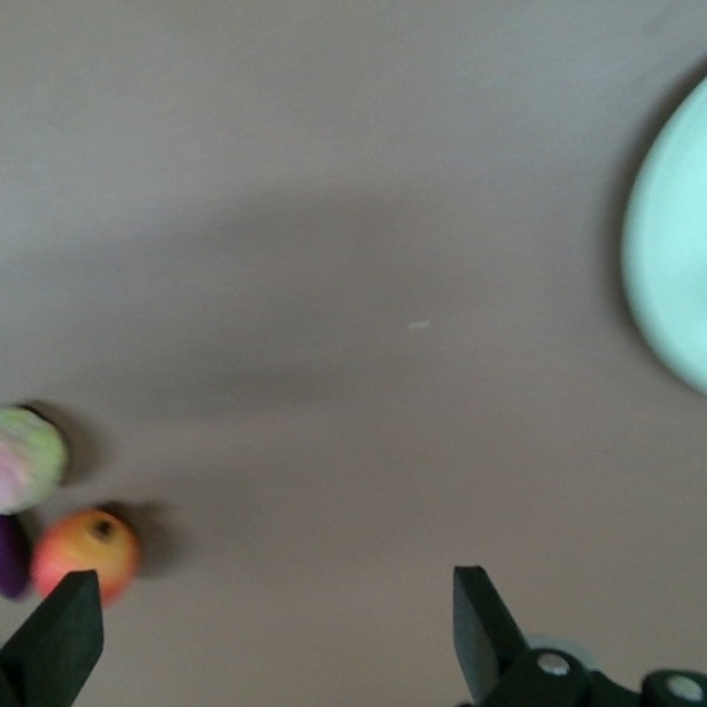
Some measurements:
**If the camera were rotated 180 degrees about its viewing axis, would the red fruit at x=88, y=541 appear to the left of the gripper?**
no

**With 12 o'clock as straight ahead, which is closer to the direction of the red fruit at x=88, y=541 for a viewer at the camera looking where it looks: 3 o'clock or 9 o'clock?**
9 o'clock

